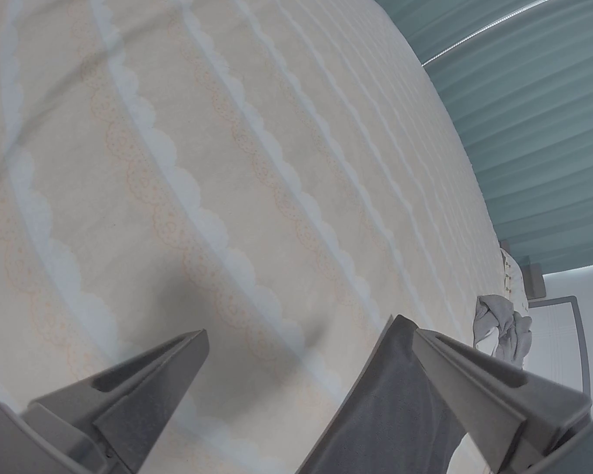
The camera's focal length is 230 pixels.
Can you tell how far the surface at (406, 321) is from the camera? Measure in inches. 8.6 inches
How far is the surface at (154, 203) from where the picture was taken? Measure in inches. 4.3 inches
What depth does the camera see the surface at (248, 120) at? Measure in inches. 6.2 inches
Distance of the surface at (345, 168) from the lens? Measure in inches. 8.5 inches
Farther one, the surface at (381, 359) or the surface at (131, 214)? the surface at (381, 359)
